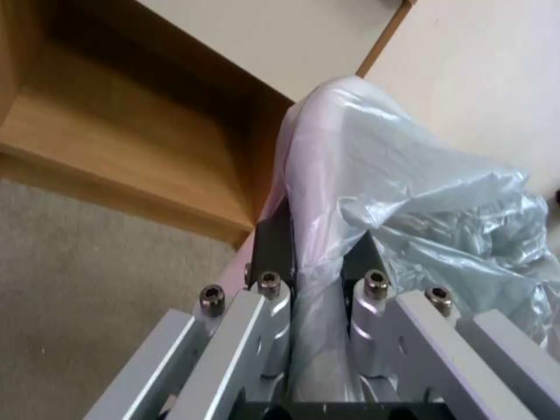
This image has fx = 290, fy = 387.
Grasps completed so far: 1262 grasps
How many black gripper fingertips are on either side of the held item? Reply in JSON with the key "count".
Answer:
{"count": 2}
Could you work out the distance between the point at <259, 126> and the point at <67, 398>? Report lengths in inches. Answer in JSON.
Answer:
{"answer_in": 18.0}
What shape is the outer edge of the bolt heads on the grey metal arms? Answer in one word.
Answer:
Round
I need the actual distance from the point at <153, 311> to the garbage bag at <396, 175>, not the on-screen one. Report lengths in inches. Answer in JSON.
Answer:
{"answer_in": 16.6}
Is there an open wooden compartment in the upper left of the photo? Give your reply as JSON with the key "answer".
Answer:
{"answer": "yes"}
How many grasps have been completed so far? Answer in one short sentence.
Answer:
So far, 1262 grasps have been completed.
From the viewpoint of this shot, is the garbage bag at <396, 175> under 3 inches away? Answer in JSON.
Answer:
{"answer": false}
